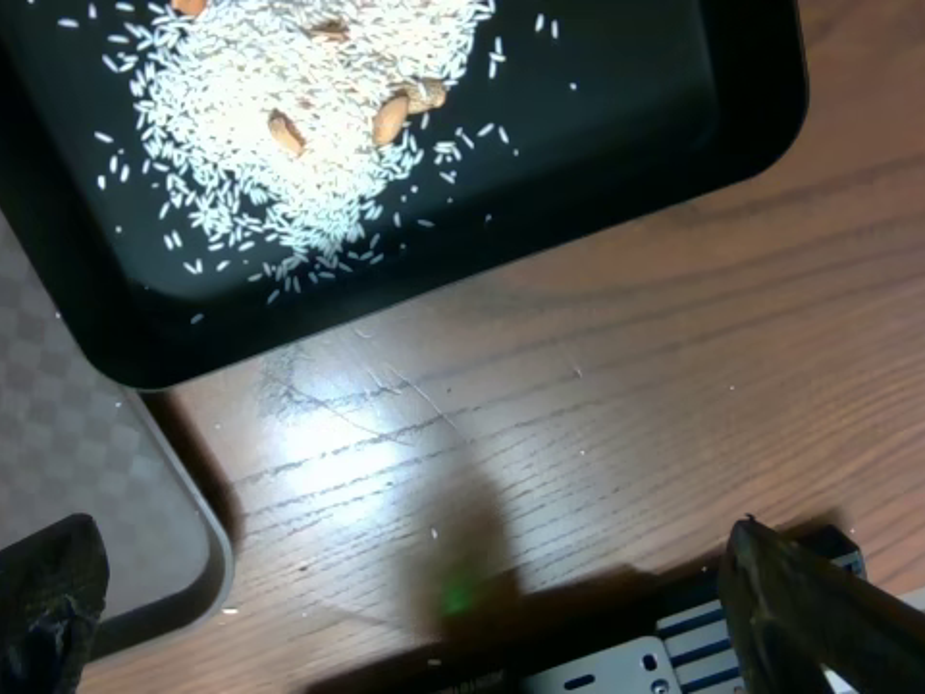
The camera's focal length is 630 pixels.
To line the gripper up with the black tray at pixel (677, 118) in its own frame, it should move 0.108 m to the right and 0.050 m up.
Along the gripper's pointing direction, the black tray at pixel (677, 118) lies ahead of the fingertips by 0.192 m.
